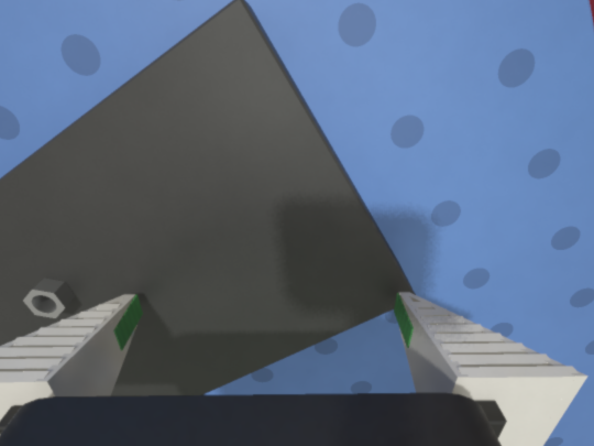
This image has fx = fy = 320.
> How far from the camera would you say the box located at (179, 223) is?
4.5 in
> What's the distance to the nut located at (45, 304) from the camera position?
5.0 in
> What's the additional depth of the point at (7, 137) compared with the point at (141, 73)?
1.4 in
